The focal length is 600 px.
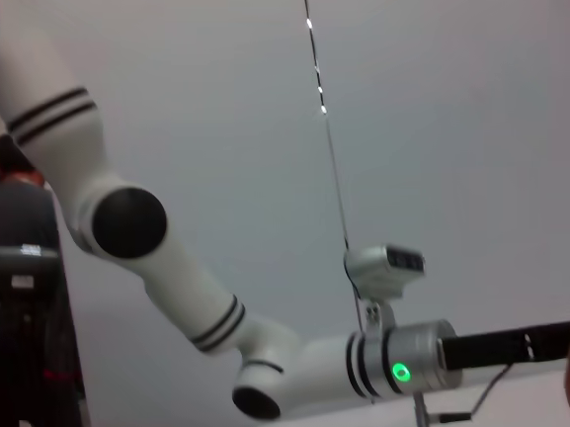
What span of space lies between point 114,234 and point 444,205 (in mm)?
531

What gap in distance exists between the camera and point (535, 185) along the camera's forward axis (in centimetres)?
89.0

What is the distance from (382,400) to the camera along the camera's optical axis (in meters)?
0.862

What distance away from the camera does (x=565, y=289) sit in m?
0.887

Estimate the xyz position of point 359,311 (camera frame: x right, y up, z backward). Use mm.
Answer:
(110, -147, -888)

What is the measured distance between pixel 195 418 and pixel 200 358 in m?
0.084

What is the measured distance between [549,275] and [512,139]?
0.688ft

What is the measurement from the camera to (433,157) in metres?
0.890

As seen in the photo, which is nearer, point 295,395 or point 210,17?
point 295,395

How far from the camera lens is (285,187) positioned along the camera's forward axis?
2.911 feet

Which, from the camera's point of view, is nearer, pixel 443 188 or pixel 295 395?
pixel 295 395

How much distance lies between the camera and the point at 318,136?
0.890 metres

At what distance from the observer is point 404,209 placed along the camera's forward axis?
888 millimetres

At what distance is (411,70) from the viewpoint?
0.894m

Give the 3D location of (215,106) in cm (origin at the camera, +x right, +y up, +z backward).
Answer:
(-10.2, 15.9, -88.9)

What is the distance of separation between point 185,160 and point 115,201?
36.4 cm

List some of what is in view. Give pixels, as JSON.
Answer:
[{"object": "dark stand", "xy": [20, 324]}]
